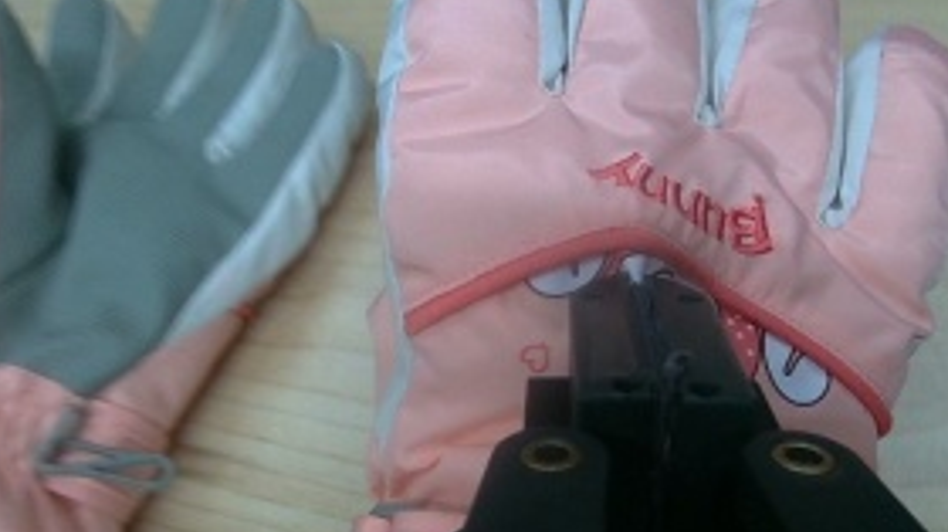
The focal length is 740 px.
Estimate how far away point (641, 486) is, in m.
0.08
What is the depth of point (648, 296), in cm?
10.1
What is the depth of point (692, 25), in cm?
13.2
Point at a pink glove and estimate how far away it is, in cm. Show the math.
Pixel: (628, 116)
Edges: (383, 226), (941, 255)
Span in the image = sqrt((941 - 383)^2 + (255 - 226)^2) = 559 px
True span: about 9.6 cm
Distance = focal length * true span / span in the image = 740 * 9.6 / 559 = 12.7 cm
